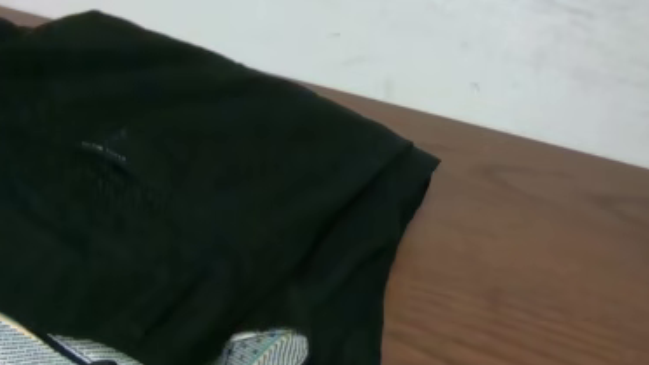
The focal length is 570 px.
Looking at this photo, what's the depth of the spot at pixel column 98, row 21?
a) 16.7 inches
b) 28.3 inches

a

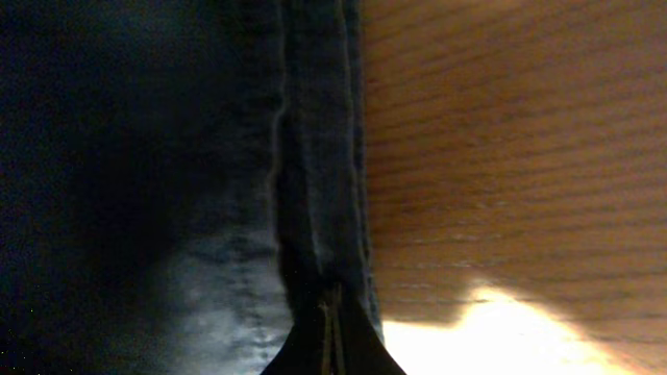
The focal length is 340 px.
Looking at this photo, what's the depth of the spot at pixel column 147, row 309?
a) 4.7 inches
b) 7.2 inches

a

